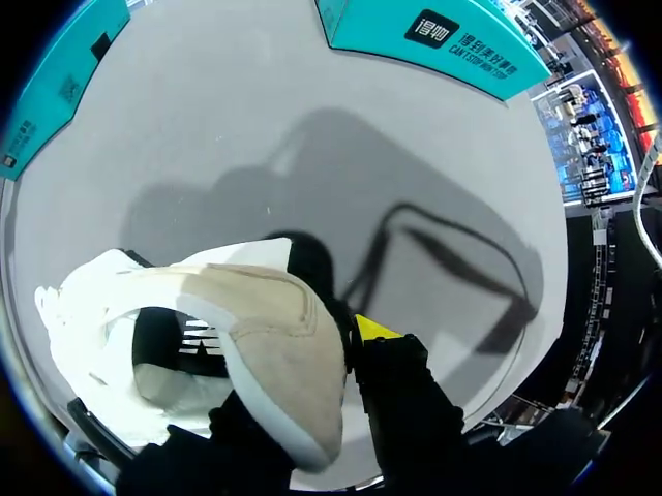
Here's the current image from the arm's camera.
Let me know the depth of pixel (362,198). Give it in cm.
Pixel (362,198) sits about 18.8cm away.
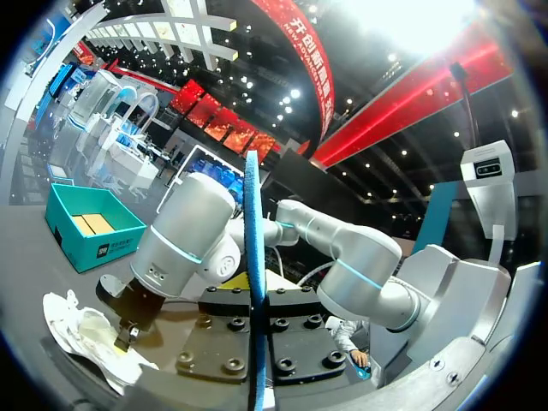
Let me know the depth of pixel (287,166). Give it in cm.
Pixel (287,166) sits about 230.8cm away.
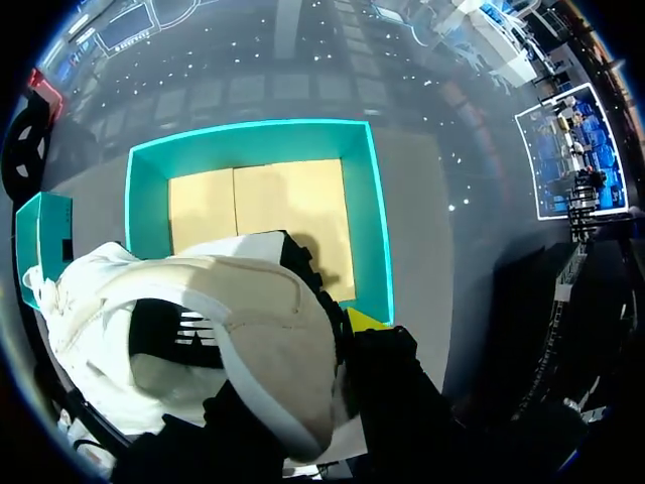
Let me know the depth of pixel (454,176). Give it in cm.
Pixel (454,176) sits about 49.5cm away.
